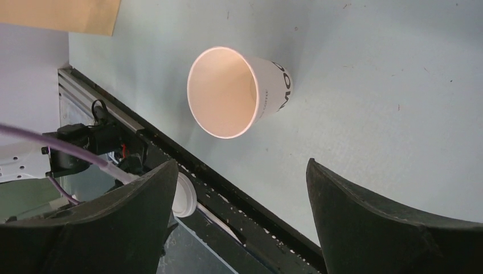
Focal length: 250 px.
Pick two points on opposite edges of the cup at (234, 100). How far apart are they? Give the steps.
Real size ≈ 8.2 cm
Edge pixels: (223, 138), (249, 56)
Apparent size = √((249 − 223)² + (138 − 56)²) = 86 px
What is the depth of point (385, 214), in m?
0.071
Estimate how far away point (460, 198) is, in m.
0.239
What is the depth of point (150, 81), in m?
0.468
